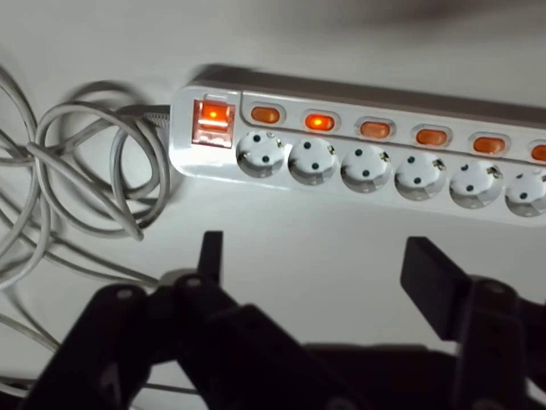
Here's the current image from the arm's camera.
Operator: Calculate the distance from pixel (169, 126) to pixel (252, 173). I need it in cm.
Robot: 7.6 cm
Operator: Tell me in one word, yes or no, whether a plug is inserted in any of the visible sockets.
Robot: No
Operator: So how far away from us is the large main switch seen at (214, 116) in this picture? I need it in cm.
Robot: 32.5 cm
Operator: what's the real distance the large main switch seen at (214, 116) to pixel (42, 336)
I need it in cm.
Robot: 34.5 cm
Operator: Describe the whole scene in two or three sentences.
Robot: A white power strip with a row of round sockets and orange rocker switches lies on a pale surface, extending past the right edge of the view. Loops of light grey cable are gathered on the left. The black jaws of a gripper reach in from the bottom.
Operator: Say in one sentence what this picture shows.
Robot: A white power strip with round sockets and orange switches lies on a pale surface beside a coiled cable, with a dark gripper in the foreground.
